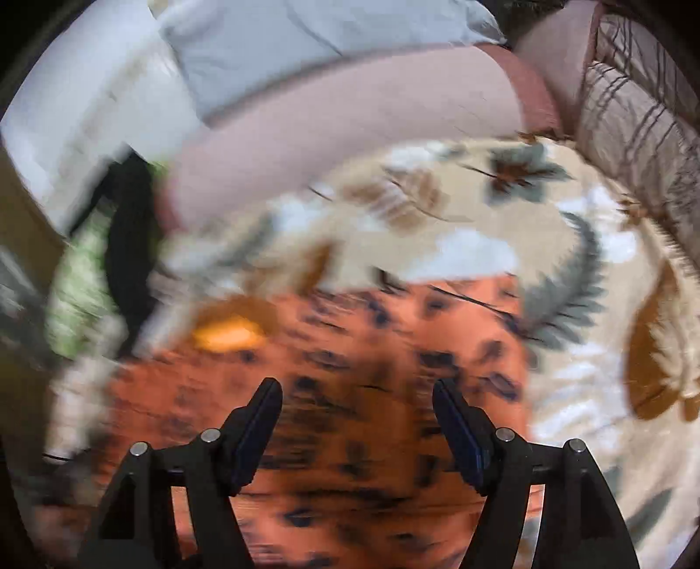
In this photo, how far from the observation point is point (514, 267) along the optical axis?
22.2cm

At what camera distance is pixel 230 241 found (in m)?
0.388

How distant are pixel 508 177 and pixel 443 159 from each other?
95 millimetres

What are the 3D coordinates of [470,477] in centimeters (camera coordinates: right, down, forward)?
(3.6, 5.3, 6.6)

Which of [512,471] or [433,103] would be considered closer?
[512,471]

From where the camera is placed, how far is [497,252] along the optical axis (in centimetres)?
23.9

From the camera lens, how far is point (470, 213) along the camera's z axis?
28.5 centimetres

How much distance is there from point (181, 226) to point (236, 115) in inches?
9.98

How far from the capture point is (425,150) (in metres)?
0.330

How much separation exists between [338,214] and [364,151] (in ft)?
0.413

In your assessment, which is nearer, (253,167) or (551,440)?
(551,440)

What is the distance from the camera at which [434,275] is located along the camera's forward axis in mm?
249

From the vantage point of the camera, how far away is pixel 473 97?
28.5 cm

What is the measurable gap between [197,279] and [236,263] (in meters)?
0.087

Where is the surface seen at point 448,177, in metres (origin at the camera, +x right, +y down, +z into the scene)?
(0.126, -0.175, 0.314)

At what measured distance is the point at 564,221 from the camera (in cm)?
22.6

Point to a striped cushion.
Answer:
(634, 109)

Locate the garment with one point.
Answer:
(350, 437)

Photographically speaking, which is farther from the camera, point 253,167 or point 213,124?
point 213,124
